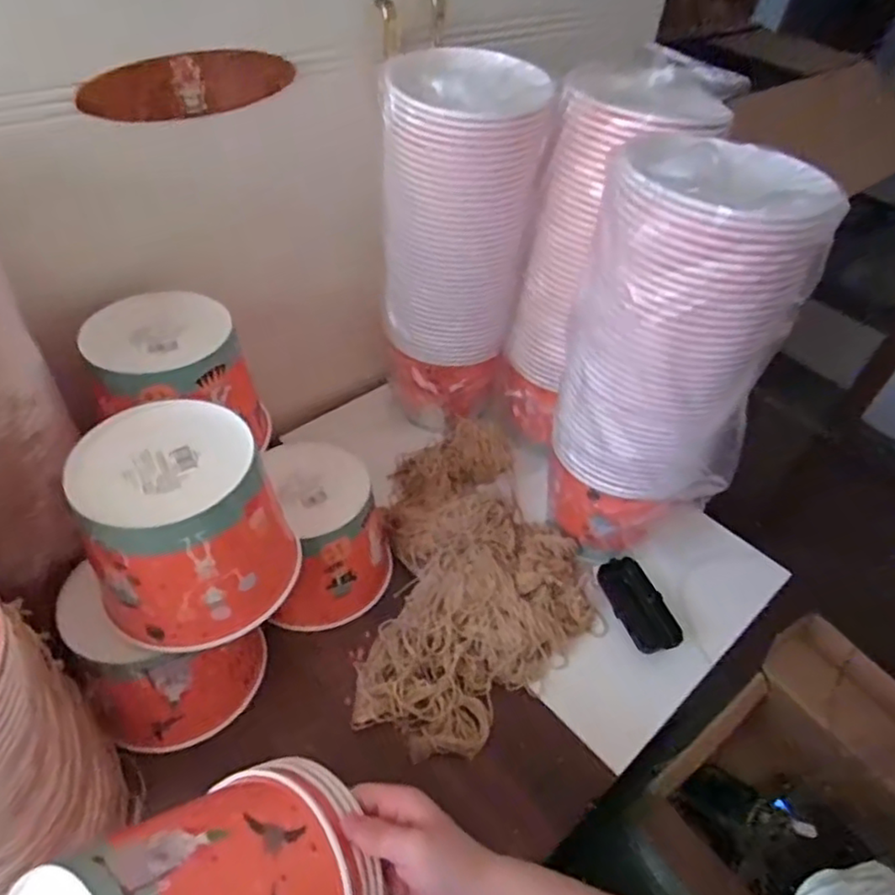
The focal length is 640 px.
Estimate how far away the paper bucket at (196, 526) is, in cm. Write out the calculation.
Endpoints: (142, 404), (228, 643)
Physical span: about 20.0 cm
Apparent span = sqrt((228 - 142)^2 + (643 - 404)^2) = 254 px
Distance from the camera = focal length * physical span / apparent span = 640 * 20.0 / 254 = 50.4 cm
